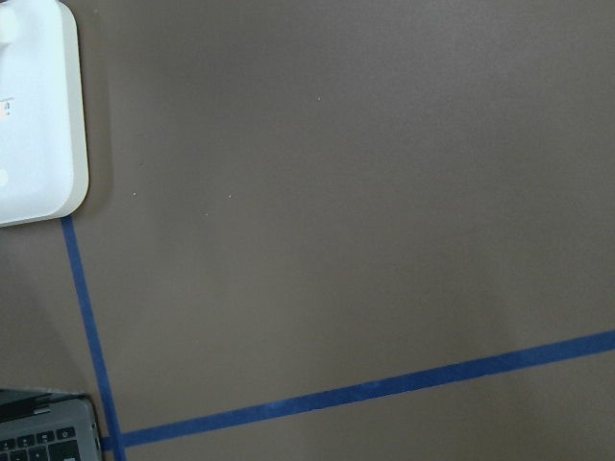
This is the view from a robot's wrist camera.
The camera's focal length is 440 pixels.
lens-to-pixel <58, 242> distance: 0.337m
pixel <78, 93> camera depth: 0.331m
pixel <487, 169> z distance from camera: 0.256m
Euclidean pixel <564, 201>–pixel <278, 117>: 0.178m
